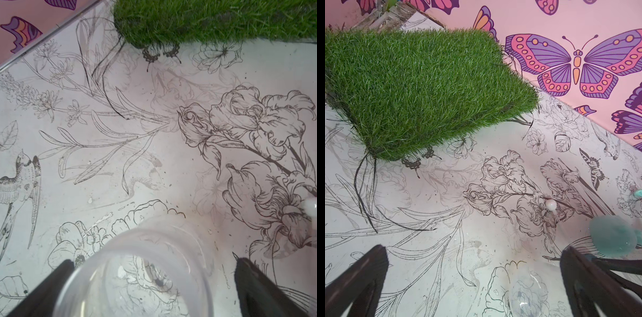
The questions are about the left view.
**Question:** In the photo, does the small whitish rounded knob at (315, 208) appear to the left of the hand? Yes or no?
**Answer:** no

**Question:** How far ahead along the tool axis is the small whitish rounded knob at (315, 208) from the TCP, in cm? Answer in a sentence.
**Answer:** Along where the gripper points, the separation between its tips and the small whitish rounded knob at (315, 208) is 6.8 cm.

